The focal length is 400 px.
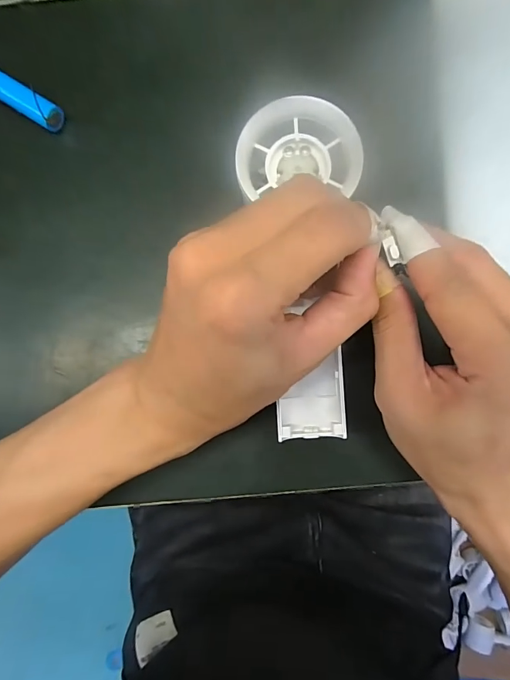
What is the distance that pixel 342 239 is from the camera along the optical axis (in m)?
0.133

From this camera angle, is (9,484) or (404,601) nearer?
(9,484)

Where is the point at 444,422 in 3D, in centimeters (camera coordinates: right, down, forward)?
(7.6, 3.3, 15.6)

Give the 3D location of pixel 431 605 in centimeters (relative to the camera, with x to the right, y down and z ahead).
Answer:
(17.4, 26.1, 38.3)

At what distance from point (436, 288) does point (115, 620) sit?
1.588 ft

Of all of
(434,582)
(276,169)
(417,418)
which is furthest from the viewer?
(434,582)

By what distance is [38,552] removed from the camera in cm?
39.0

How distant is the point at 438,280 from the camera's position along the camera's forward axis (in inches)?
5.97

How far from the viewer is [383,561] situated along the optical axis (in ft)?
1.278

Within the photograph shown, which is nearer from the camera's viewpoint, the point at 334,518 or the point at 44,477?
the point at 44,477

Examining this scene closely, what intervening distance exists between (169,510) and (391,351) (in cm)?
32.7

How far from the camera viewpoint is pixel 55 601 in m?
0.397

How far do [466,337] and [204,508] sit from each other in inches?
13.15

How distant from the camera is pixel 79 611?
41.3 cm

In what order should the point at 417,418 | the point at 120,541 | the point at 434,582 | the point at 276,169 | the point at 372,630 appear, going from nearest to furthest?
the point at 417,418 < the point at 276,169 < the point at 372,630 < the point at 434,582 < the point at 120,541

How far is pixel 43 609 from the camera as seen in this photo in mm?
385

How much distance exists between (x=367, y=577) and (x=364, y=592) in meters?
0.014

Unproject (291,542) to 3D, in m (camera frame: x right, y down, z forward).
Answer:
(0.036, 0.192, 0.377)

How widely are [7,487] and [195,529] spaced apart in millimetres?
260

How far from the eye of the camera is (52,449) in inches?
7.24

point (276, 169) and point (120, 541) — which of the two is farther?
point (120, 541)

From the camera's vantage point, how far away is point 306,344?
15.7cm

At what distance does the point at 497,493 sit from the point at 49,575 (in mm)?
412
